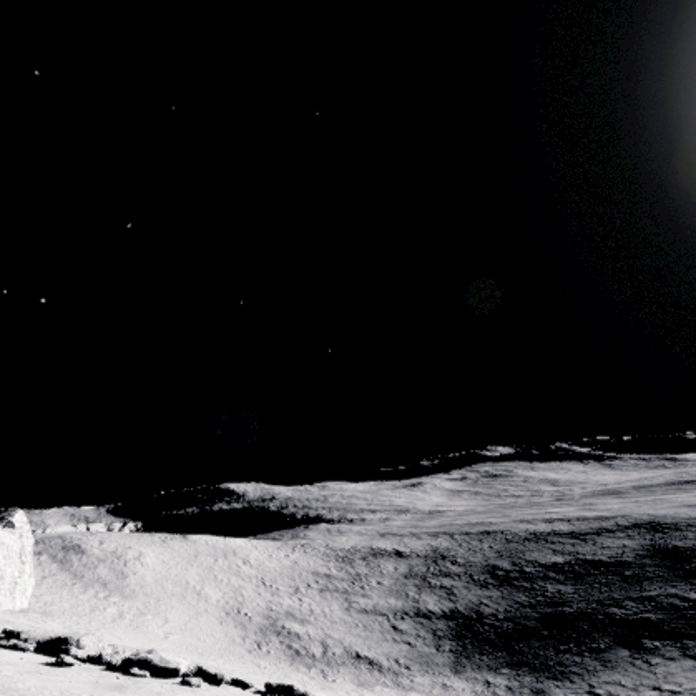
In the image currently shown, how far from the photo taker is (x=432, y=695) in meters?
42.2

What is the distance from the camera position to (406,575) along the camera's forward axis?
3016 inches

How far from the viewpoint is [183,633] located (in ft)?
164

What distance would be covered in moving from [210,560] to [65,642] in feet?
221

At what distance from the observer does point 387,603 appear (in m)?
65.3

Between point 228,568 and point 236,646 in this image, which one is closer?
point 236,646

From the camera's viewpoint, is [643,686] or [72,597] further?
[72,597]

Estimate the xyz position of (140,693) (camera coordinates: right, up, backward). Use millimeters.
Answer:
(-3648, -6193, -9619)

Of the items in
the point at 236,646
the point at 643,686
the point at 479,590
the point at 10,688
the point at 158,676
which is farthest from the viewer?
the point at 479,590

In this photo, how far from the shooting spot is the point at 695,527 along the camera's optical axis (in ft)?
250

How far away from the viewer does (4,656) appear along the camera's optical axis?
1114cm

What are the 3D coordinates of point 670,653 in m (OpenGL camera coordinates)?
(26.21, -24.95, -41.17)

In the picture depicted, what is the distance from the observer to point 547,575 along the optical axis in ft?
225

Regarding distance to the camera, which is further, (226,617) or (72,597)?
(226,617)

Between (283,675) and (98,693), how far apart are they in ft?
138

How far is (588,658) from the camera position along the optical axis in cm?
4438

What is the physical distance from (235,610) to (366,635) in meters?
14.8

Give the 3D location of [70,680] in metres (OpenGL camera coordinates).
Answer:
(-4.88, -5.95, -9.68)

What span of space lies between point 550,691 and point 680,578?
88.8ft

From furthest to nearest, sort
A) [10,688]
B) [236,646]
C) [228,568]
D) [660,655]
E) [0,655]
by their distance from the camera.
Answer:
[228,568]
[236,646]
[660,655]
[0,655]
[10,688]

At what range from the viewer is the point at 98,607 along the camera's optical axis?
50584 millimetres

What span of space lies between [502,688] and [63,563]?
157 ft

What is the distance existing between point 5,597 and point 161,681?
1502 inches
